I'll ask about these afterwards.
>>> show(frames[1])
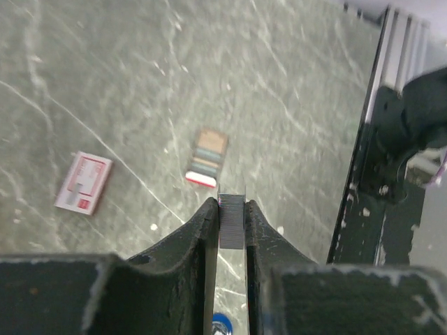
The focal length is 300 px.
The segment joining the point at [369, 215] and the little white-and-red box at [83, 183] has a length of 0.377 m.
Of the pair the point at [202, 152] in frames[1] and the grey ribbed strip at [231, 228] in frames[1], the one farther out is the point at [202, 152] in frames[1].
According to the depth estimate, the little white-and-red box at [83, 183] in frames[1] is 0.358 m from the camera.
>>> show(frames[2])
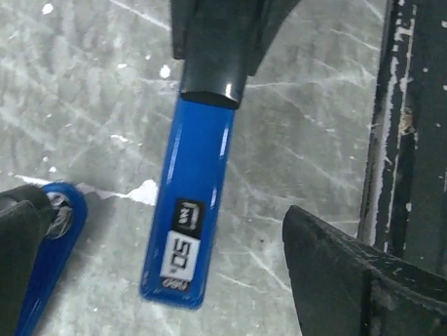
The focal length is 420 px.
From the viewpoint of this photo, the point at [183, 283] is 0.172 m away.
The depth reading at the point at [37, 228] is 0.142 m.
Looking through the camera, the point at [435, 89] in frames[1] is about 0.334 m away.
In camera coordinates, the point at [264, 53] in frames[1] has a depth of 0.472 m.
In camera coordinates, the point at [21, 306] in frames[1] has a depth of 0.032 m.
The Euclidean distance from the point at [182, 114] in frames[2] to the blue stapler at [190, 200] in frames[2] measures 0.035 m.
